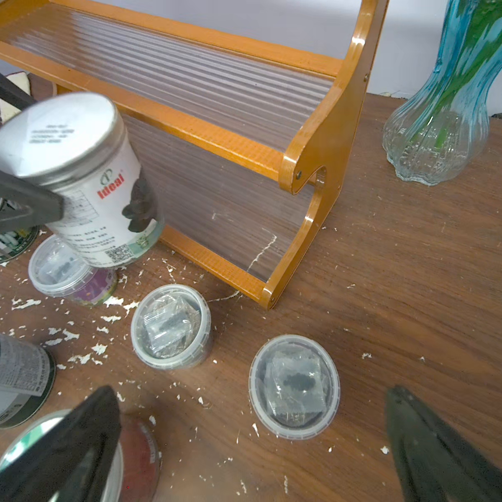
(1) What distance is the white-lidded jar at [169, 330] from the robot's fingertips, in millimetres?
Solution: 169 millimetres
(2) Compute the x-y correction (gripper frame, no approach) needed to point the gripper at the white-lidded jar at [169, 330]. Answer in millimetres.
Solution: 71 millimetres to the left, 86 millimetres down
